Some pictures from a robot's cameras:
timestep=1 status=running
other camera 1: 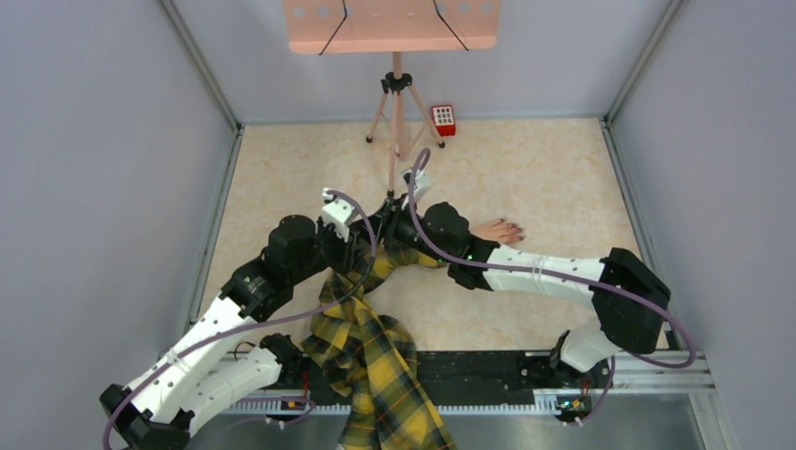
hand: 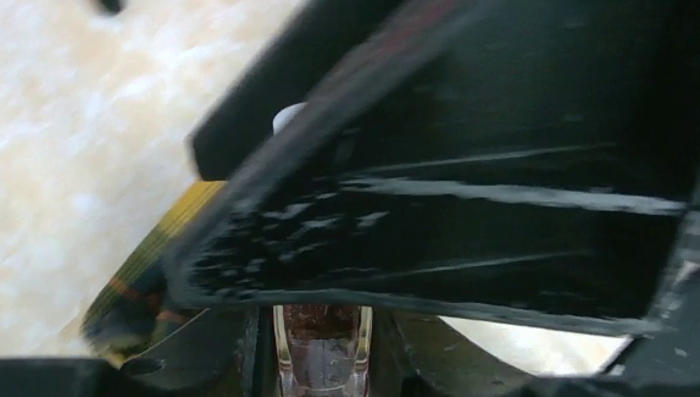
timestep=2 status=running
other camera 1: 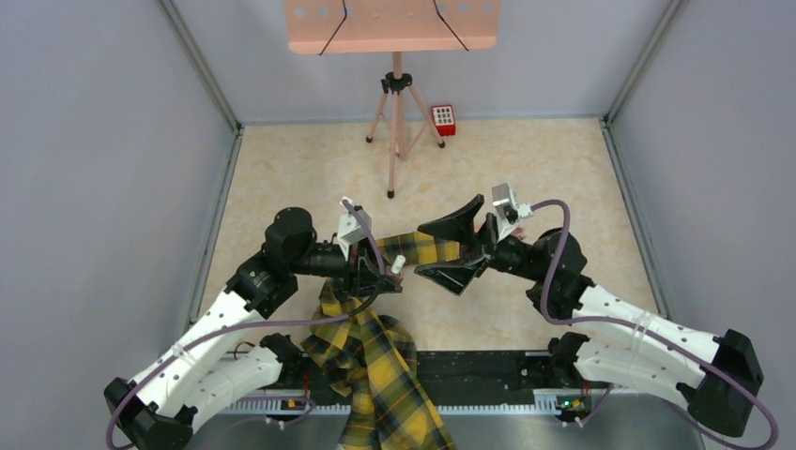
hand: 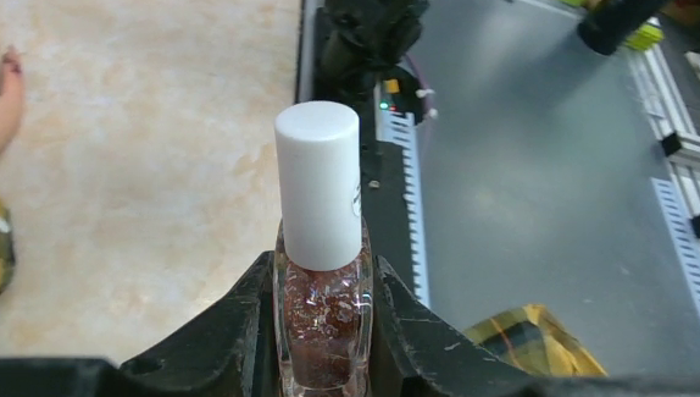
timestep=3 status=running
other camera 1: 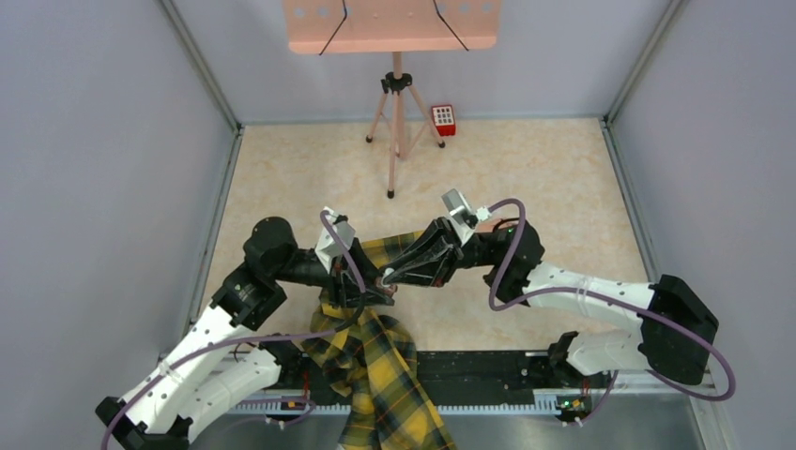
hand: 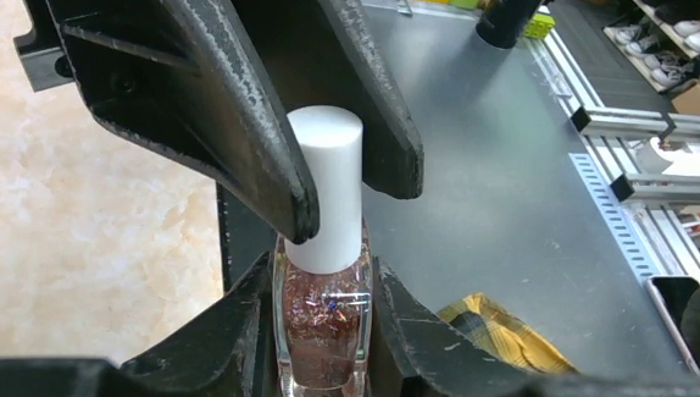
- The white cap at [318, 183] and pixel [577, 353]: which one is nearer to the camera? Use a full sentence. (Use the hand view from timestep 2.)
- Looking at the white cap at [318, 183] and pixel [577, 353], the camera sits closer to the white cap at [318, 183].
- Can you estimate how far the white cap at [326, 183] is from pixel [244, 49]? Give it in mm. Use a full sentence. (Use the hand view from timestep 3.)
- The straight-line distance between pixel [244, 49] and the white cap at [326, 183] is 27 millimetres.
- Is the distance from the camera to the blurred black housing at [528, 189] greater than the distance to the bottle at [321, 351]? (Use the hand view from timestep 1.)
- no
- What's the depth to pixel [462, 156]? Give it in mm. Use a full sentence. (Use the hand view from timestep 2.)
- Pixel [462, 156] appears at a camera distance of 582 millimetres.
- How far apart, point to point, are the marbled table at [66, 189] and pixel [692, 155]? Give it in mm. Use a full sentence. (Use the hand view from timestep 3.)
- The direct distance between the marbled table at [66, 189] and pixel [692, 155] works out to 849 millimetres.
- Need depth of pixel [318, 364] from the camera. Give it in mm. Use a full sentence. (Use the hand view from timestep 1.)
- Pixel [318, 364] lies at roughly 114 millimetres from the camera.
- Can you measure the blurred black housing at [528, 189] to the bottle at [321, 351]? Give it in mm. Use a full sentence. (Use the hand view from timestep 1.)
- Between the blurred black housing at [528, 189] and the bottle at [321, 351], the distance is 62 millimetres.
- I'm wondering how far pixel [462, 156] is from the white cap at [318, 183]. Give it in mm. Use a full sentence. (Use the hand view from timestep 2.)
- The distance separating the white cap at [318, 183] and pixel [462, 156] is roughly 505 millimetres.
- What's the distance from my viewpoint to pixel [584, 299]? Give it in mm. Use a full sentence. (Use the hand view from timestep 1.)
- The estimated depth of pixel [584, 299] from the camera is 77 millimetres.
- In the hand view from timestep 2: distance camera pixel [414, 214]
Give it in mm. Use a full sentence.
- The depth of pixel [414, 214] is 514 millimetres.
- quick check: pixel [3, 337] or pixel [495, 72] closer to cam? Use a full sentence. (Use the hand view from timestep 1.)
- Comparing how far pixel [3, 337] and pixel [495, 72] are from the camera, the nearer is pixel [495, 72].
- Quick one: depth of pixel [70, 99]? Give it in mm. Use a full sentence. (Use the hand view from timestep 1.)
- The distance between the lens and pixel [70, 99] is 358 millimetres.
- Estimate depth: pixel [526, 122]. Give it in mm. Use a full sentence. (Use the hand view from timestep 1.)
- Judging by eye, pixel [526, 122] is 66 millimetres from the camera.
